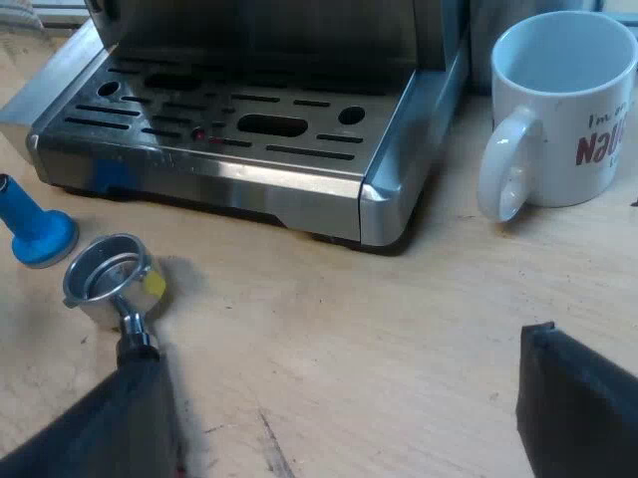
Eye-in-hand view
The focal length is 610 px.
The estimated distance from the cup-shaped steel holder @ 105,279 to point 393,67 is 25.5 centimetres.
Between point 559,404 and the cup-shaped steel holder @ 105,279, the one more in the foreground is point 559,404.
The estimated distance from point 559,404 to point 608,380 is 1.2 centimetres.
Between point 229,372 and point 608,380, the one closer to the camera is point 608,380.
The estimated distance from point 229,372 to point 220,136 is 16.9 centimetres.
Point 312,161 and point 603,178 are 18.8 centimetres apart.
